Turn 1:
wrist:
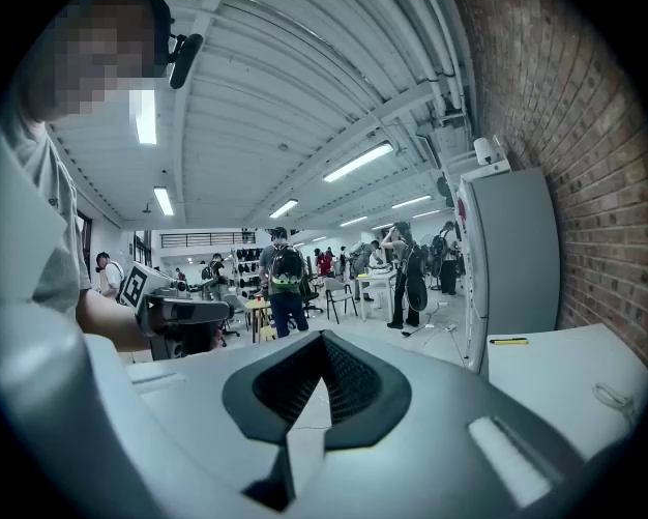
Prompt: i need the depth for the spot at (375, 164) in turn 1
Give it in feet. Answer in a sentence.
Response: The scene depth at the spot at (375, 164) in turn 1 is 8.8 ft.

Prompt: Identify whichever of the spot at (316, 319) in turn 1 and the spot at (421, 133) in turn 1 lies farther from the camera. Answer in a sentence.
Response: Ranking the spot at (316, 319) in turn 1 and the spot at (421, 133) in turn 1 by depth, the farther comes out as the spot at (316, 319) in turn 1.

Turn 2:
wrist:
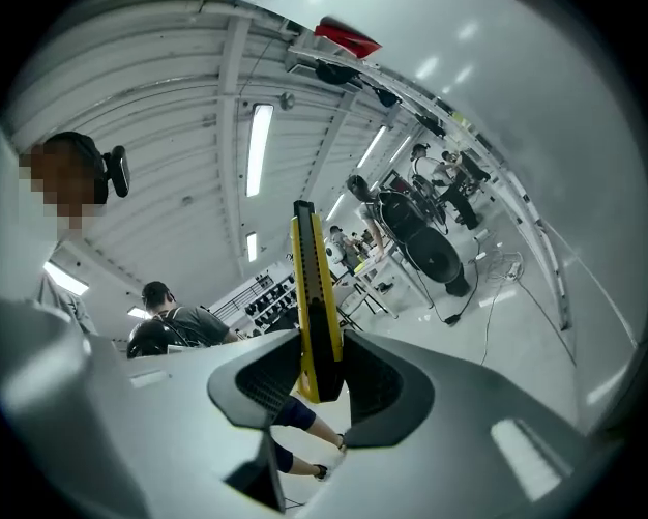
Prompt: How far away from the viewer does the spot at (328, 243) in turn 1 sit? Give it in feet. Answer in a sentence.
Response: The spot at (328, 243) in turn 1 sits 16.1 ft from the camera.

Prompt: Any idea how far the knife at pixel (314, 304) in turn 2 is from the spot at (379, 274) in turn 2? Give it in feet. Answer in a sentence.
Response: The estimated distance from the spot at (379, 274) in turn 2 to the knife at pixel (314, 304) in turn 2 is 6.3 ft.

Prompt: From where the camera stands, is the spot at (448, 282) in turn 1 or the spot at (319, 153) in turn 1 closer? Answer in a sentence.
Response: Comparing the spot at (448, 282) in turn 1 with the spot at (319, 153) in turn 1, the nearer to the camera is the spot at (319, 153) in turn 1.

